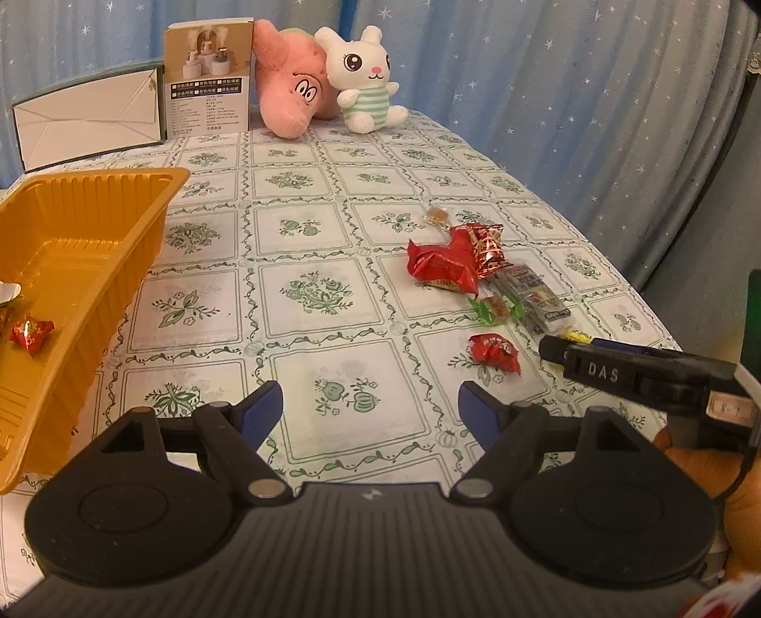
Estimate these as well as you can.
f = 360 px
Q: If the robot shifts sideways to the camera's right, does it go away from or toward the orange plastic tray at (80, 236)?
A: Away from
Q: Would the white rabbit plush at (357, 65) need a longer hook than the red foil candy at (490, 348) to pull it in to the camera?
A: Yes
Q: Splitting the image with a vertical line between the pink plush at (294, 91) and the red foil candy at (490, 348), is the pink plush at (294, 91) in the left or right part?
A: Left
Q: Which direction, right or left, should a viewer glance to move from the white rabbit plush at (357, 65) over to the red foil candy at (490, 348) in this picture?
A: Right
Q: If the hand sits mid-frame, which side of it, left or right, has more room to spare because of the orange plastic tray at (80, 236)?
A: Right
